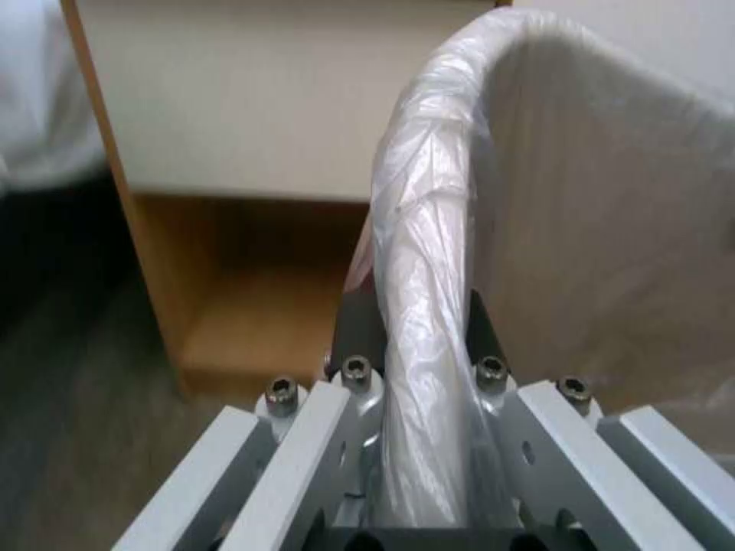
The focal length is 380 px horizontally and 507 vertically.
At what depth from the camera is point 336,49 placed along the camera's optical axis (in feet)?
1.068

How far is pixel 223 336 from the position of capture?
0.568 m

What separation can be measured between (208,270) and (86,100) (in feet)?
0.806

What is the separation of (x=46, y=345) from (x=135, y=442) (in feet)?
0.746

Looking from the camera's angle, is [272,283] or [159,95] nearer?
[159,95]

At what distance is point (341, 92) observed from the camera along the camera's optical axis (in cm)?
34.4

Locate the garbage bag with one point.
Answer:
[417,252]

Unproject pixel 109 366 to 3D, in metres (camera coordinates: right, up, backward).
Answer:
(-0.410, -0.109, -0.590)

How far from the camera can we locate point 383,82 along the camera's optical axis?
33.7 centimetres

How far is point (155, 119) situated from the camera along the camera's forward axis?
365 mm

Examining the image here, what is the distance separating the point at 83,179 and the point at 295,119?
0.867 feet

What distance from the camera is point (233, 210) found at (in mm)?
696

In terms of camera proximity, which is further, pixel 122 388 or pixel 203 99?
pixel 122 388

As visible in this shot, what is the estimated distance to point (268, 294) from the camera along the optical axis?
0.629 m

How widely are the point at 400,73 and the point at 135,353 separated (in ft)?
1.780

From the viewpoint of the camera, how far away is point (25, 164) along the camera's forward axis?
358 mm

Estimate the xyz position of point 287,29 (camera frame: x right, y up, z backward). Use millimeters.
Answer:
(-68, 158, -320)

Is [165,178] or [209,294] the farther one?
[209,294]
